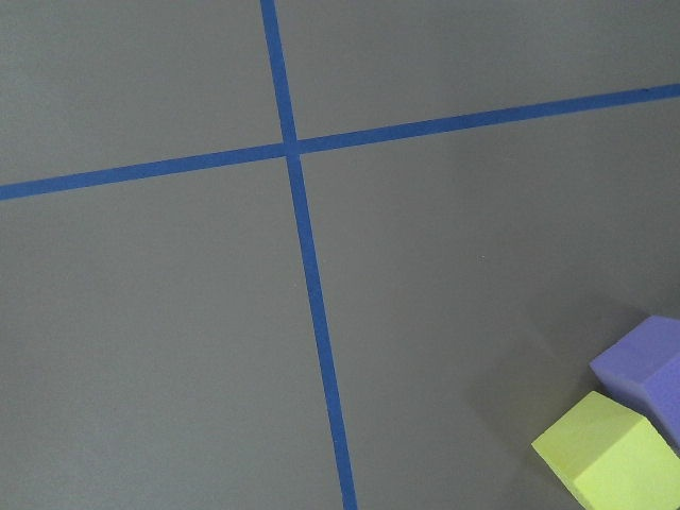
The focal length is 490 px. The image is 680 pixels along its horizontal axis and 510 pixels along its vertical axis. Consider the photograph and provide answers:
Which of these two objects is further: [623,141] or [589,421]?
[623,141]

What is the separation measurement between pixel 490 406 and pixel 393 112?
0.23m

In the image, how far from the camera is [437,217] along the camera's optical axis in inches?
14.65

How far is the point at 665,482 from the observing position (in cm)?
30.0

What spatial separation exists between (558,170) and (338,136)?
0.17 m

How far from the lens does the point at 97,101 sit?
36.2 cm

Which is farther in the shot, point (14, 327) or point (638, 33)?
point (638, 33)

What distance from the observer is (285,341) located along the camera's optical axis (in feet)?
1.20

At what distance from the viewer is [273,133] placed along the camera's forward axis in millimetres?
367

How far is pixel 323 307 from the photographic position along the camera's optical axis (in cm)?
36.7

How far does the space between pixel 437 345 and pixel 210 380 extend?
170 millimetres

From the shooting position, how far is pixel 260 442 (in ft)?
1.20

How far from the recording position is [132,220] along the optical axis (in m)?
0.36

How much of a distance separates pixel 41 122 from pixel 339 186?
8.77 inches

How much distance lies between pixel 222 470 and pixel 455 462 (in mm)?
174

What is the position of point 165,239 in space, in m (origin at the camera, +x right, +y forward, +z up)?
(-0.129, 0.363, 0.013)

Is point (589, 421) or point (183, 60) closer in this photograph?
point (589, 421)

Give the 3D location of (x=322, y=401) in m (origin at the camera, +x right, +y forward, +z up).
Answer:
(-0.013, 0.367, -0.107)

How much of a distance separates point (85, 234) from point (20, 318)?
77mm

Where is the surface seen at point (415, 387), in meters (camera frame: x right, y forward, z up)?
(0.057, 0.370, -0.098)

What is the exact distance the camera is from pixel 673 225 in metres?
0.38
